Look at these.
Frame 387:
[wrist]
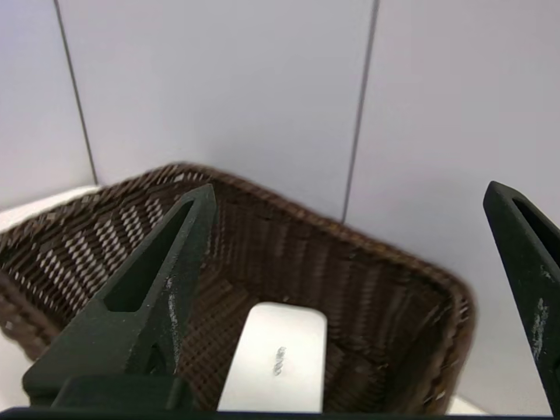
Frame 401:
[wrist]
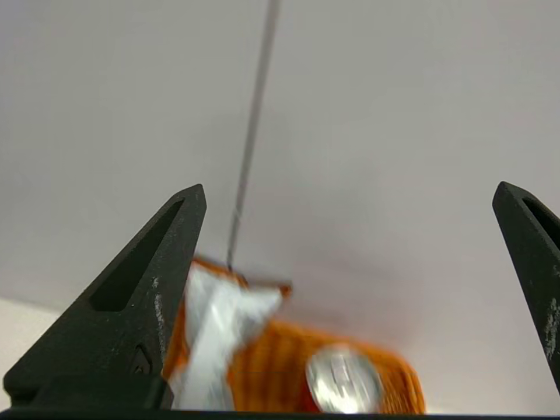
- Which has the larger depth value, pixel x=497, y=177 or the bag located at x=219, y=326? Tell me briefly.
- The bag located at x=219, y=326 is further.
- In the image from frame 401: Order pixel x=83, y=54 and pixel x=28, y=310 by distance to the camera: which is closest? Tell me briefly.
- Pixel x=83, y=54 is closest.
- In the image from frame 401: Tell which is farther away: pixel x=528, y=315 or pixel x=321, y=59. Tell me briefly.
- Pixel x=528, y=315, I'd say.
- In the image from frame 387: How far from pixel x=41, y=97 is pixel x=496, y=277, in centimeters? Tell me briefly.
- ~55.5 centimetres
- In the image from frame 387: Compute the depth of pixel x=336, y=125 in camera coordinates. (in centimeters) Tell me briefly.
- Estimated at 30.5 centimetres.
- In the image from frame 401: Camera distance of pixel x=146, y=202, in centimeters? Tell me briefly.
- Roughly 33.8 centimetres from the viewpoint.
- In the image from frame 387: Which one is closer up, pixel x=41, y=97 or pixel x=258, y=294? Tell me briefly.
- I'd say pixel x=258, y=294.
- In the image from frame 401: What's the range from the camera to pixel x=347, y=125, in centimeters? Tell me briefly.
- I'd say 26.5 centimetres.
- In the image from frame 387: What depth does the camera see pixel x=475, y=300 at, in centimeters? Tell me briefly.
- About 26.5 centimetres.
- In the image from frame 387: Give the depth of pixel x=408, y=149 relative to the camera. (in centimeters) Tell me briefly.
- The camera is 26.9 centimetres from pixel x=408, y=149.
